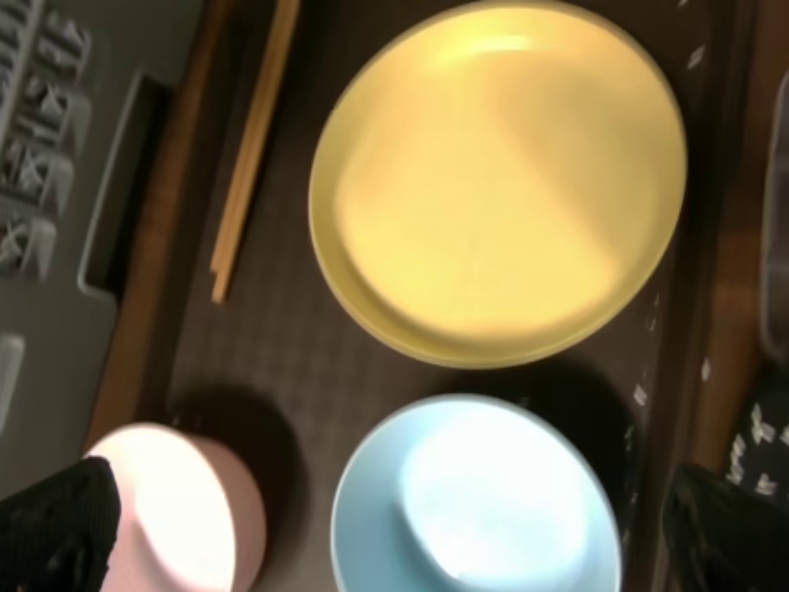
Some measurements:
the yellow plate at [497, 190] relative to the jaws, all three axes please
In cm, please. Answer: Right: 5.7 centimeters / up: 0.6 centimeters / forward: 21.5 centimeters.
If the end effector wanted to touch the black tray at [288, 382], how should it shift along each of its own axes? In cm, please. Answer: Left: 5.6 centimeters / down: 10.2 centimeters / forward: 20.0 centimeters.
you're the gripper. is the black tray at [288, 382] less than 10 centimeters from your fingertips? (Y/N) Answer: N.
